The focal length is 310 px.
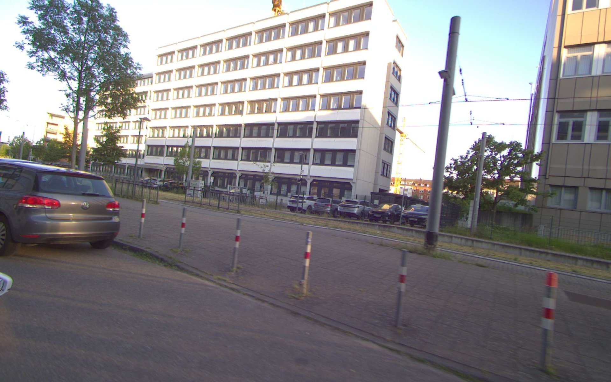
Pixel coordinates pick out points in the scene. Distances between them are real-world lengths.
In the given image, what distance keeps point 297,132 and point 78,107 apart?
3089cm

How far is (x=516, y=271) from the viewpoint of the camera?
7.71 m

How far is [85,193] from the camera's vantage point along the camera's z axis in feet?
17.9

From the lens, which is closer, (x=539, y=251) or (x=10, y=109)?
(x=539, y=251)

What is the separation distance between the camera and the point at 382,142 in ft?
130

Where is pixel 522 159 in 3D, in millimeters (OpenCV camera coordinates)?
(14622, -2633, 21263)

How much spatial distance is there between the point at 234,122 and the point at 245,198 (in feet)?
67.5

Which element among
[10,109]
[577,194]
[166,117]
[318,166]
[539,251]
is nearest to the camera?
[539,251]

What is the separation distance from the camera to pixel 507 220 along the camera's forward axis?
25.2 m

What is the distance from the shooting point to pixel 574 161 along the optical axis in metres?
22.5

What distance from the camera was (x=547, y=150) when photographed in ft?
76.4

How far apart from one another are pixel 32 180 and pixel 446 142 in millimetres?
9064

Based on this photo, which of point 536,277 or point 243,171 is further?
point 243,171

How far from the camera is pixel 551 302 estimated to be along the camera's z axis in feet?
18.0

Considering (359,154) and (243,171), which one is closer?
(359,154)

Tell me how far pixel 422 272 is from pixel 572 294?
9.39 ft

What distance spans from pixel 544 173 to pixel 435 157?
20.3 m

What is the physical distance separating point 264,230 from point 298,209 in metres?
14.6

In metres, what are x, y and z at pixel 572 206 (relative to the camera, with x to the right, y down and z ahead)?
(19.07, 0.49, 22.59)

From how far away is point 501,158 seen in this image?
23.4 metres

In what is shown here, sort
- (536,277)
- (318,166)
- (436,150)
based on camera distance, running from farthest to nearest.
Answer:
(318,166) → (436,150) → (536,277)

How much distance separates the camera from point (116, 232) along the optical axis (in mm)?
5922

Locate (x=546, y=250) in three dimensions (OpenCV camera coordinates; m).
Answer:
(11.26, 2.31, 14.78)
